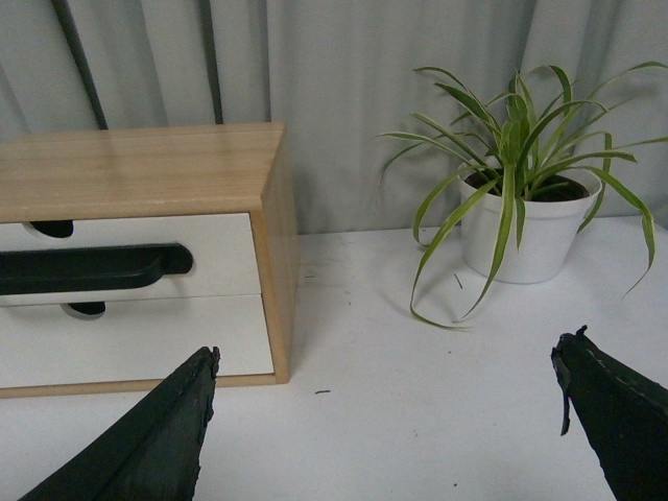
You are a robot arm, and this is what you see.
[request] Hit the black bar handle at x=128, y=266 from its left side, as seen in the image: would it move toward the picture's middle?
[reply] yes
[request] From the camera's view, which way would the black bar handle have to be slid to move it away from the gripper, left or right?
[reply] left
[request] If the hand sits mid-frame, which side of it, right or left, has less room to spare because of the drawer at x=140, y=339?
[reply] left
